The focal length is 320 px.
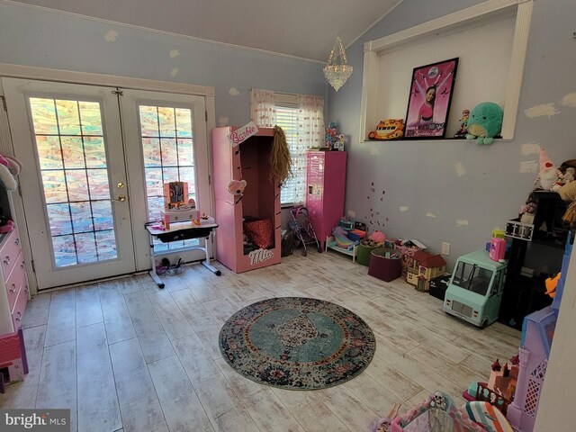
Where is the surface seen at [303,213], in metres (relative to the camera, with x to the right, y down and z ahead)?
(0.23, -0.03, 4.59)

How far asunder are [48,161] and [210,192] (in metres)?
1.63

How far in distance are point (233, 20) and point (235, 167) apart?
1546mm

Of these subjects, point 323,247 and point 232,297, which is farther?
point 323,247

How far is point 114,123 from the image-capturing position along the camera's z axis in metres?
3.26

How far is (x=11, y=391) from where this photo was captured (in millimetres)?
1934

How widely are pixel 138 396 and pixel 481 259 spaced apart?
282cm

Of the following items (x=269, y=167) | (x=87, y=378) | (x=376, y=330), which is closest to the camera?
(x=87, y=378)

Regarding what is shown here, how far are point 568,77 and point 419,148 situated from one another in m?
1.35

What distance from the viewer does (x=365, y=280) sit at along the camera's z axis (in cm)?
361

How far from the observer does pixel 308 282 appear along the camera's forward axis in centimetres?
355

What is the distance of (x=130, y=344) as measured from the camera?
94.6 inches

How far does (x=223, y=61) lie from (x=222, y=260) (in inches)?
95.2

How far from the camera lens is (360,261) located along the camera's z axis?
13.3 feet

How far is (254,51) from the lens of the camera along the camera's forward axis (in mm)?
3949

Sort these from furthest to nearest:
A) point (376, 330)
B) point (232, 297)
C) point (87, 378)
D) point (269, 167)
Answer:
point (269, 167), point (232, 297), point (376, 330), point (87, 378)

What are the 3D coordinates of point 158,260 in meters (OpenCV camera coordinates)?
(-1.56, 0.54, 3.83)

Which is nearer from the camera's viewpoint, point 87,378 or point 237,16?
point 87,378

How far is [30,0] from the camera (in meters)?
2.70

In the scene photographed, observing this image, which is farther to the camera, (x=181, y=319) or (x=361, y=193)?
(x=361, y=193)

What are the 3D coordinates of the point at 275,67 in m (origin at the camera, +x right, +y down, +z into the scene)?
(-0.16, -1.96, 4.16)

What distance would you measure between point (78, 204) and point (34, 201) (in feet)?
1.17

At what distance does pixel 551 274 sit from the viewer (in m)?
2.72
